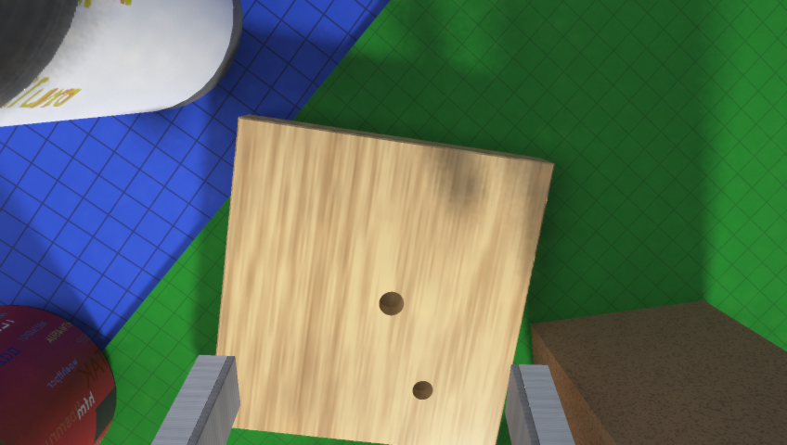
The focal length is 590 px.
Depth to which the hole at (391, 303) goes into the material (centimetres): 0.8 centimeters
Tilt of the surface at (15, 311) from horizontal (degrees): 90°
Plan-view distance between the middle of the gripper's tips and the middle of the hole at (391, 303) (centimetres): 1.3 centimeters
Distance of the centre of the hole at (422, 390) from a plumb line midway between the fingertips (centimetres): 2.8 centimeters
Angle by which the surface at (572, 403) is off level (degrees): 90°
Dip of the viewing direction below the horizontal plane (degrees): 77°
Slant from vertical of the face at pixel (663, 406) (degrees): 0°
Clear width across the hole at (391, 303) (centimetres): 0.9 centimeters
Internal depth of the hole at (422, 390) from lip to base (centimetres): 0.7 centimeters
